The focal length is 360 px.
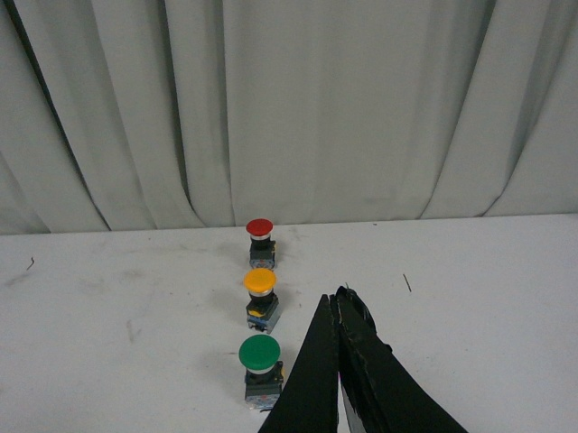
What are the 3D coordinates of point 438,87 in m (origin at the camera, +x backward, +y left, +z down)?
(-0.506, -0.211, -0.189)

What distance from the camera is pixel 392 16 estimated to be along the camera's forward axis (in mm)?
441

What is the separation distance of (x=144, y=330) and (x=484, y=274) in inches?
18.94

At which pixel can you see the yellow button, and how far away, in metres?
[262, 298], 0.422 metres

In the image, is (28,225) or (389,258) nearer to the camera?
(389,258)

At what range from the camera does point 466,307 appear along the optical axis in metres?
0.472

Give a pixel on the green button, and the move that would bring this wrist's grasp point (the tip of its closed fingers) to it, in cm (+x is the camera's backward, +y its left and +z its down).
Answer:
[258,365], offset (-21.7, 3.5, 10.6)

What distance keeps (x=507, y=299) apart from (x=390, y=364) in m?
0.501

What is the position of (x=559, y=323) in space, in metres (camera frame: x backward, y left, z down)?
(-0.445, -0.338, 0.128)

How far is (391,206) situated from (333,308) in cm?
56.3

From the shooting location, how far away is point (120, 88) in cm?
47.9

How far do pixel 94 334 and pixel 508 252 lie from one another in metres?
0.615

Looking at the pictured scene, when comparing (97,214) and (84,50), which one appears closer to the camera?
(84,50)

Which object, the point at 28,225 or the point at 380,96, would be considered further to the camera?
the point at 28,225

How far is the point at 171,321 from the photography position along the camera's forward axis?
0.465 metres

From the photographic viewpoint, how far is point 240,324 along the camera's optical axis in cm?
45.8

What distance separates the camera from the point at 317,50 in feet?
1.537

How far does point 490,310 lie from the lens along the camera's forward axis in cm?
46.5

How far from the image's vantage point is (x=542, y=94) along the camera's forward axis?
0.511 metres
